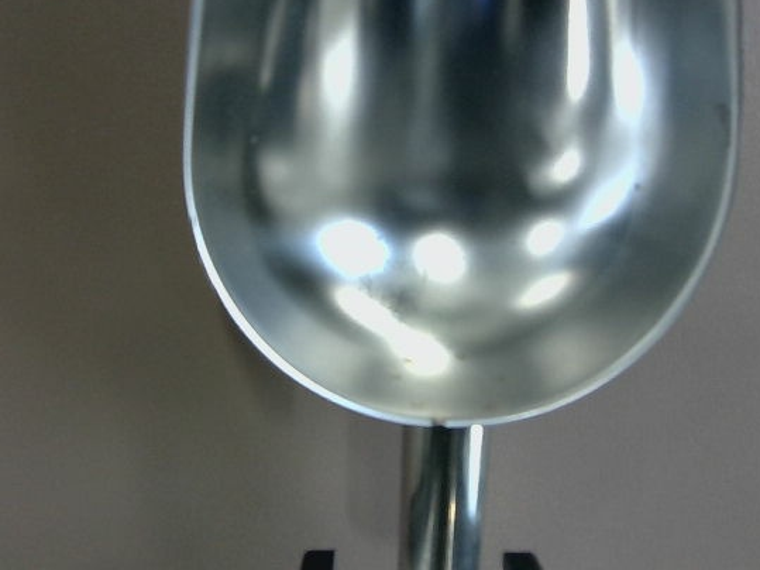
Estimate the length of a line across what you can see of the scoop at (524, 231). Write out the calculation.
Physical size ≈ 10.5 cm
Endpoints: (195, 231), (718, 231)
Size in the image = 718 - 195 = 523 px
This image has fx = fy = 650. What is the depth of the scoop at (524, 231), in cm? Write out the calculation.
Depth = focal length · physical size / size in the image = 650 · 10.5 / 523 = 13.0 cm
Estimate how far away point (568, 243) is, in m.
0.13
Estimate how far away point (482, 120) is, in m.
0.13
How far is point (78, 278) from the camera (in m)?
0.16
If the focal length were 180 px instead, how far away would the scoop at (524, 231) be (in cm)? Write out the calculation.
Depth = focal length · physical size / size in the image = 180 · 10.5 / 523 = 3.6 cm
